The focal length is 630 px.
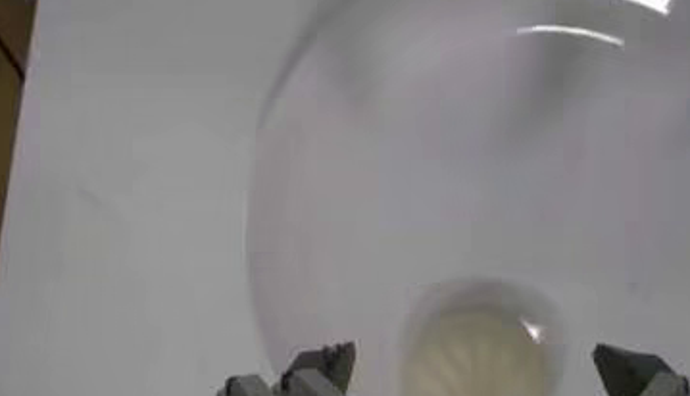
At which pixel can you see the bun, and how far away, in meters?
(479,337), 0.338 meters

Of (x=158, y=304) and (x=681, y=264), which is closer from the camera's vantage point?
(x=681, y=264)

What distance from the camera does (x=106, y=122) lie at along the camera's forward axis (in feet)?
1.211

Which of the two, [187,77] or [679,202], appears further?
[187,77]

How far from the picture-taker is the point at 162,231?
0.370 m

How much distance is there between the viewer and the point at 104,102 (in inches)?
14.50

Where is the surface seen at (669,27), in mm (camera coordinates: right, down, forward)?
(167, -88, 303)

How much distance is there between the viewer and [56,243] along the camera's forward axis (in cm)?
37.9

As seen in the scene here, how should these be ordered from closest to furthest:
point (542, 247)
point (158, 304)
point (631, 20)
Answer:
point (631, 20)
point (542, 247)
point (158, 304)

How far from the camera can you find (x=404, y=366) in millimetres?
350

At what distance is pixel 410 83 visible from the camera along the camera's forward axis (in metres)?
0.331

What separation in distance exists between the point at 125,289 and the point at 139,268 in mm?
15

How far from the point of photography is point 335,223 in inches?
13.63

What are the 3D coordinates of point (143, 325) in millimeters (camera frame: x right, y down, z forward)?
(-111, 72, 376)

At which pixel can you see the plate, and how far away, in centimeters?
(554, 141), 32.8 centimeters

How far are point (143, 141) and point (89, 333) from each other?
114 mm

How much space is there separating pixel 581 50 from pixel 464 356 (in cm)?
17.4

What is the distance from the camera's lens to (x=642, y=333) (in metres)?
0.331

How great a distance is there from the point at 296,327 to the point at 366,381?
0.051 meters
